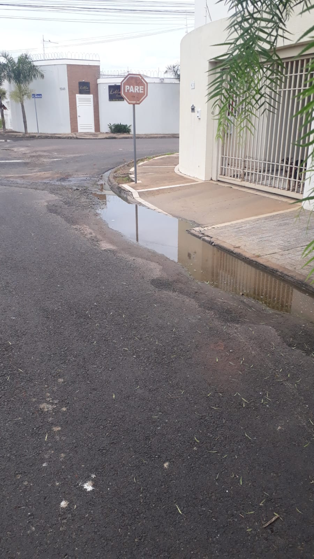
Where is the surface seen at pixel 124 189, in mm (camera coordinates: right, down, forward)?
(-889, -2438, 11836)

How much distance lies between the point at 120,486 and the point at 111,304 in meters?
2.63

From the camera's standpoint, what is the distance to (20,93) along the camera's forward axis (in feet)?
118

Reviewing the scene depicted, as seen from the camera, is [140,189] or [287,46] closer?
[287,46]

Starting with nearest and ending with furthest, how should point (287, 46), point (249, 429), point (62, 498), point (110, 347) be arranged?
point (62, 498)
point (249, 429)
point (110, 347)
point (287, 46)

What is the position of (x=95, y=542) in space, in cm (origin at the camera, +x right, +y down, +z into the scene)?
(-32, 138, 229)

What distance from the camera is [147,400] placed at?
11.2 feet

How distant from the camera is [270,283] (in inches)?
231

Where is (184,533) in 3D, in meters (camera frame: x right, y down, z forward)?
(0.15, 1.37, 2.35)

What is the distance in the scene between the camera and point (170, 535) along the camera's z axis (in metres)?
2.33

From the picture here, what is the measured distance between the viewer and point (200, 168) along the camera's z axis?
12.3m

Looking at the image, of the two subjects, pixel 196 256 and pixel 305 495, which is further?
pixel 196 256

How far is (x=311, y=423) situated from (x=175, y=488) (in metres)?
1.17

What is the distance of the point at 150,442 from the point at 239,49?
7.94 ft

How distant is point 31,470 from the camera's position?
108 inches

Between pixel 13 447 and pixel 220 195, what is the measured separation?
27.9 feet

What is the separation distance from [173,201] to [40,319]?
644 centimetres

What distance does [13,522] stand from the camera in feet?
7.86

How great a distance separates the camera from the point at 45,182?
42.5ft

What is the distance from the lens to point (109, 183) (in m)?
13.2

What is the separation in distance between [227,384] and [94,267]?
317cm

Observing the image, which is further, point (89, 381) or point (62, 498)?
point (89, 381)

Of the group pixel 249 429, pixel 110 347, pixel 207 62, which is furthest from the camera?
pixel 207 62
